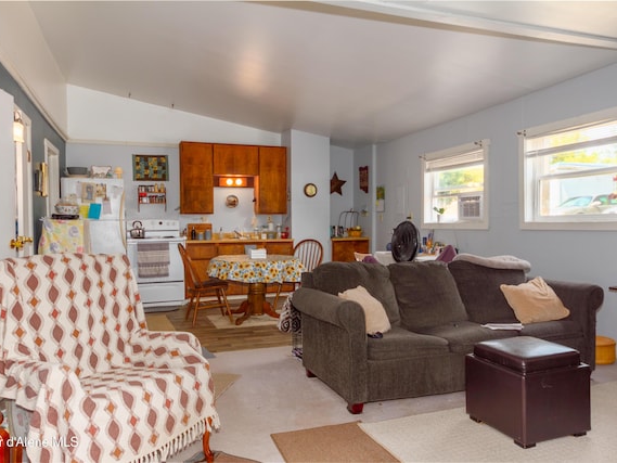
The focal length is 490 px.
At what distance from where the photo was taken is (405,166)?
7.35 meters

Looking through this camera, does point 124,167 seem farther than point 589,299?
Yes

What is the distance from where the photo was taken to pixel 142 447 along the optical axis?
6.91ft

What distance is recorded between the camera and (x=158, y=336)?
2731 millimetres

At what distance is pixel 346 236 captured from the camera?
27.8 ft

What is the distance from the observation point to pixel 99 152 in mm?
7443

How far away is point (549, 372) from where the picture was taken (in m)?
2.56

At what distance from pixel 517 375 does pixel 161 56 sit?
4879 mm

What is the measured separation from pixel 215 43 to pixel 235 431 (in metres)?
3.60

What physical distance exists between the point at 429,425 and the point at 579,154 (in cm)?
324

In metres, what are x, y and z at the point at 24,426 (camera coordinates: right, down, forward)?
(-1.28, 0.88, 2.20)

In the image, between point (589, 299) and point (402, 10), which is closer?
point (402, 10)

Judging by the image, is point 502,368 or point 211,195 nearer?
point 502,368

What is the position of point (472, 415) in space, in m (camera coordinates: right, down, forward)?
(0.96, 1.08, 2.83)

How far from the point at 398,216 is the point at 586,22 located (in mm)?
4508

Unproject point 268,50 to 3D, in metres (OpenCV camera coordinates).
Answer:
(-0.39, -1.74, 4.68)

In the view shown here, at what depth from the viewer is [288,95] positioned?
605 centimetres

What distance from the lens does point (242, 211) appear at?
26.8 ft

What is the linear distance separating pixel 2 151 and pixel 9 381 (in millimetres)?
1508

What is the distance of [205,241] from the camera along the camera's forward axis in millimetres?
7246

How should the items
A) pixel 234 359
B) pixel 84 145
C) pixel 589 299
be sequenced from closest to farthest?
1. pixel 589 299
2. pixel 234 359
3. pixel 84 145

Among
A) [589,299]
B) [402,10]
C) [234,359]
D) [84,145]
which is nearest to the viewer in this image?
[402,10]

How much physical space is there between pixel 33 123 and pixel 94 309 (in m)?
2.99
